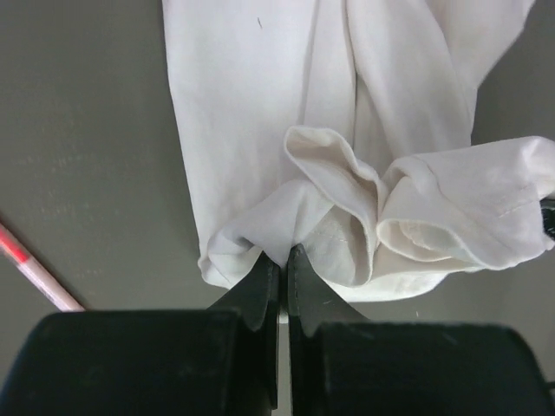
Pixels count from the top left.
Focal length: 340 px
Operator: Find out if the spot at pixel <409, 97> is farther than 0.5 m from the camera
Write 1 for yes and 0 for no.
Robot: 0
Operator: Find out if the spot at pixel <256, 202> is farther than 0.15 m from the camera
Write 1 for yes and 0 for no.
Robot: 1
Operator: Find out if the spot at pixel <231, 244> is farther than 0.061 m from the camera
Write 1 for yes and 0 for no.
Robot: 1
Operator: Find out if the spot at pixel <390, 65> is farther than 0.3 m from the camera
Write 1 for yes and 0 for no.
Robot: 0
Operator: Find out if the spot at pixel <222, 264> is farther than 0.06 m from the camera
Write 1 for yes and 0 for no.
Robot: 1
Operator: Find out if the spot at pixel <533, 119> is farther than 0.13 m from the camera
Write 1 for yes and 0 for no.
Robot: 1
